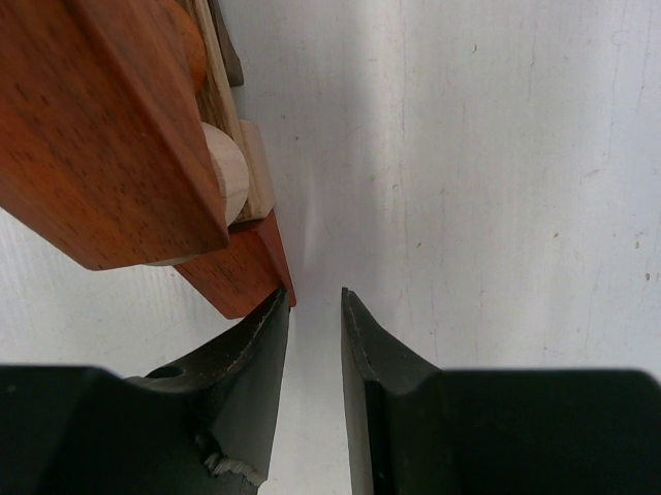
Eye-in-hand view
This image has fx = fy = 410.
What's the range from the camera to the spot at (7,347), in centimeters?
16.5 cm
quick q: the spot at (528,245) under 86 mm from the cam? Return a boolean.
false
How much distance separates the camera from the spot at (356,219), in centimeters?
15.6 cm
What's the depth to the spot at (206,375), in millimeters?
71 mm
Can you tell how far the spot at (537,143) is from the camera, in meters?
0.150 m
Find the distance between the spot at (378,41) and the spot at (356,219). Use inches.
2.5 in
